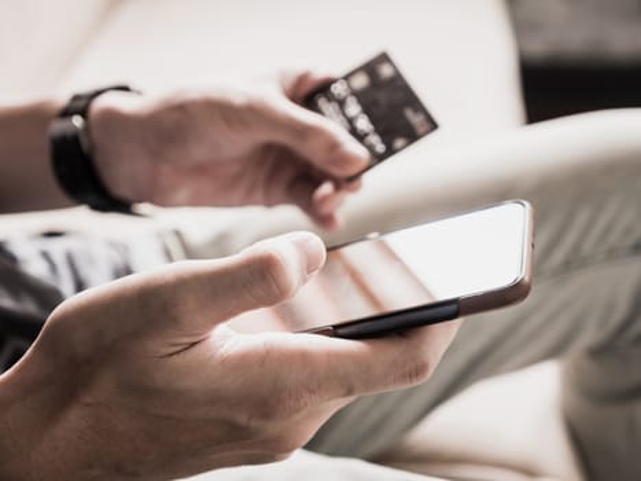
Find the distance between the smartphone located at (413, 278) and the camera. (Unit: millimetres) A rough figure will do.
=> Roughly 475 mm from the viewpoint.
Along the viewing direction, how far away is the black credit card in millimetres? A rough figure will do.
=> 610 mm or so.
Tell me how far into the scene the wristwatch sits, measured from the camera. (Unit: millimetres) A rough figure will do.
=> It's roughly 613 mm from the lens.
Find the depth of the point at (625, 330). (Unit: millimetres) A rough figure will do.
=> About 568 mm from the camera.
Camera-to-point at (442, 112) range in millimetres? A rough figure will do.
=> I'd say 723 mm.
